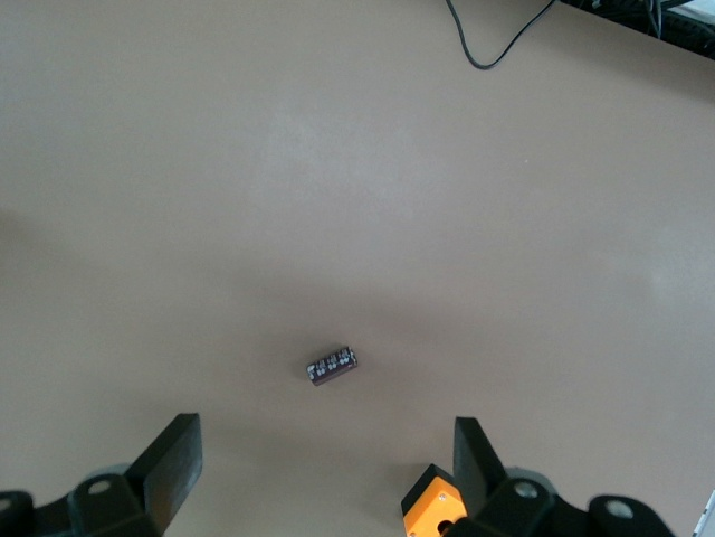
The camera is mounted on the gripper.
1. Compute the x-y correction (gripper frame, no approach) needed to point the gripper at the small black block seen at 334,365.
Left by 19 mm, then down by 108 mm
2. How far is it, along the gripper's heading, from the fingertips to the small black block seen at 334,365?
~386 mm
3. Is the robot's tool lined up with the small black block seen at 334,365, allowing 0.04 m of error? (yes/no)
No
